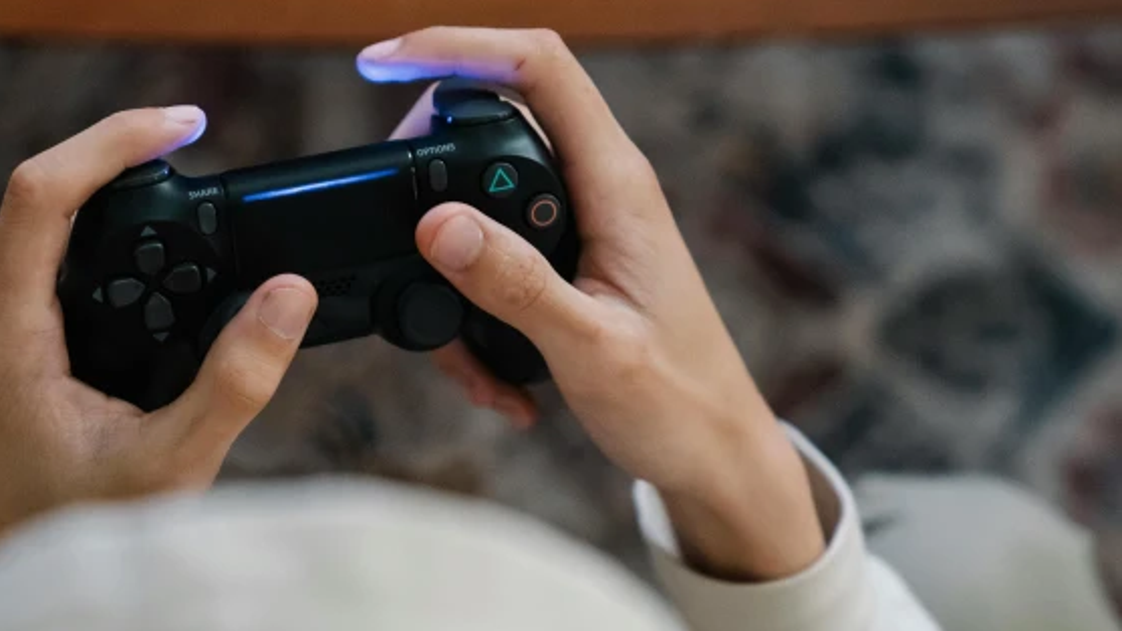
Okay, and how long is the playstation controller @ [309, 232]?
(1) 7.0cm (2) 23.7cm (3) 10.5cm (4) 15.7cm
4
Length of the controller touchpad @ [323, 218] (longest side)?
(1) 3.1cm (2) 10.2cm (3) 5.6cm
3
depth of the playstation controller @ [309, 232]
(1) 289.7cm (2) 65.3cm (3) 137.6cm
2
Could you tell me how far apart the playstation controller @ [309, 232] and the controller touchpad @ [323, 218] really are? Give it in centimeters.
0.6cm
